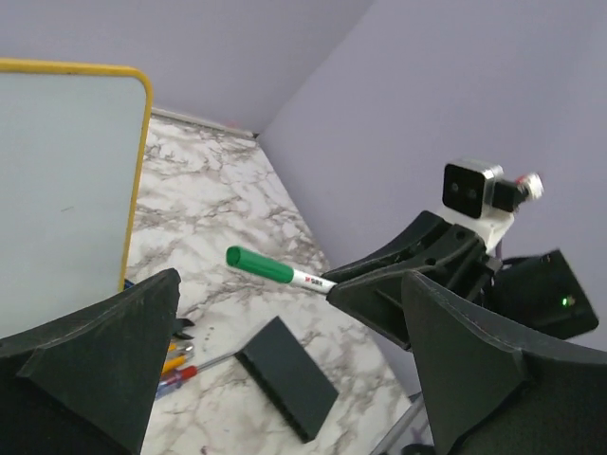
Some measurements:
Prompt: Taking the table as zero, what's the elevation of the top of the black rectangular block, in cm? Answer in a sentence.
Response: It reaches 2.5 centimeters.

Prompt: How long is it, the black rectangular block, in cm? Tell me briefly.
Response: Approximately 15.9 centimeters.

